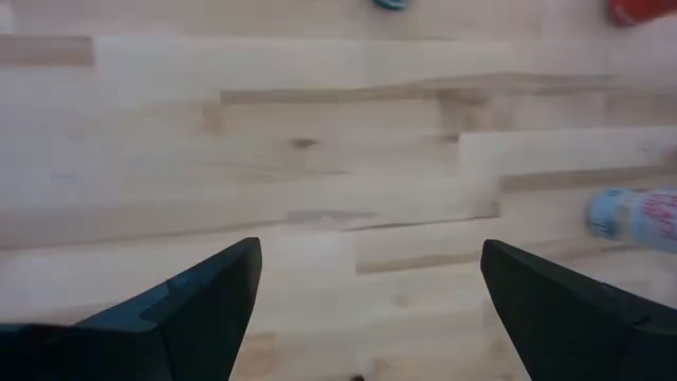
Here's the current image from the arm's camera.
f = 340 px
| lateral correction for the red can (cm; use signs: + is right) | 28.3 |
| depth at the red can (cm) | 35.1 |
| tool-frame up/down offset to the red can (cm; positive means up) | 10.7 |
